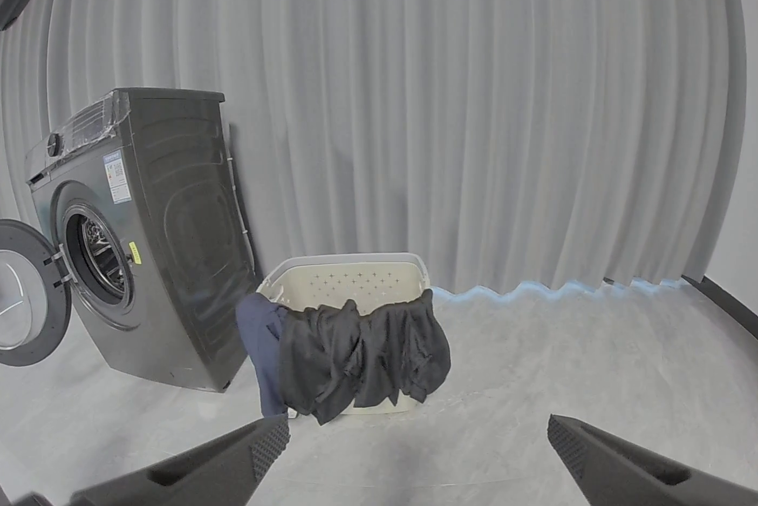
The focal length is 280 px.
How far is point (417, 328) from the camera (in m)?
0.52
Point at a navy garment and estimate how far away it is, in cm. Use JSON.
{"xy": [261, 319], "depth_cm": 49.4}
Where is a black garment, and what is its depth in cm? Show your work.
Pixel: (343, 356)
Endpoints: (280, 372), (447, 341)
Apparent size = sqrt((447 - 280)**2 + (372 - 341)**2) = 170 px
Real size ~ 33.5 cm
Distance = focal length * real size / apparent size = 280 * 33.5 / 170 = 55.2 cm
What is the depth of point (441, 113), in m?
0.88
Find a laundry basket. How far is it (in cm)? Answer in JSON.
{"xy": [376, 282], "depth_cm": 77.1}
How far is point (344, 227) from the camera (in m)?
1.08
